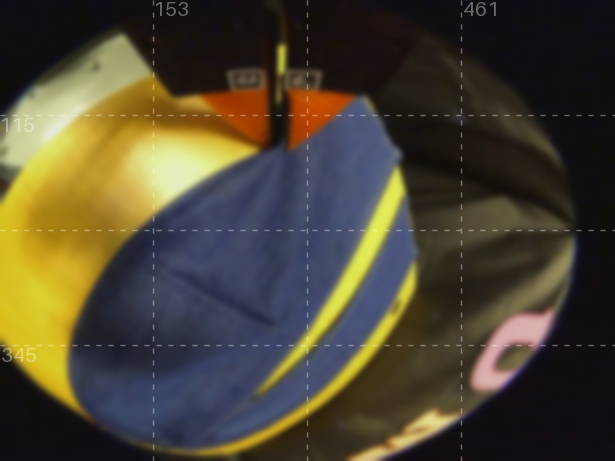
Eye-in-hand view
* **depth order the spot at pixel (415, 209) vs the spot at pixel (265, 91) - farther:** spot at pixel (415, 209)
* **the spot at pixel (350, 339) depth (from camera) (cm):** 31.4
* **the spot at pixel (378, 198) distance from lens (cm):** 26.1
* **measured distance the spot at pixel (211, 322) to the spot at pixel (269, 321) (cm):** 5.4
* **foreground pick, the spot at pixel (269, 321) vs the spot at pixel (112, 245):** spot at pixel (112, 245)
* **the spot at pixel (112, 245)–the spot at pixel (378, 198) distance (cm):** 28.0
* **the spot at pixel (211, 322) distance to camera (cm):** 11.9
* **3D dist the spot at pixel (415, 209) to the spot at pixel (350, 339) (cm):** 69.7
